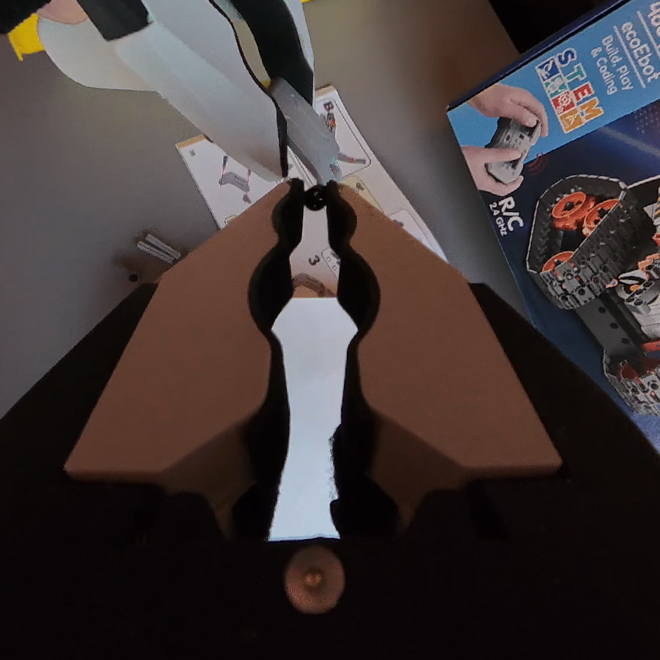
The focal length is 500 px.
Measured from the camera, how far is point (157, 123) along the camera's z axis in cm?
31.0

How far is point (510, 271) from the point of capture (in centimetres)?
37.2

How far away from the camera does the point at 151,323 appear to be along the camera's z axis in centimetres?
8.8

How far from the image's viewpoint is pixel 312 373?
299 millimetres

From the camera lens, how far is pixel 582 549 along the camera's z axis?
0.063 meters

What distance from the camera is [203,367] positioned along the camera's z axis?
0.081 m
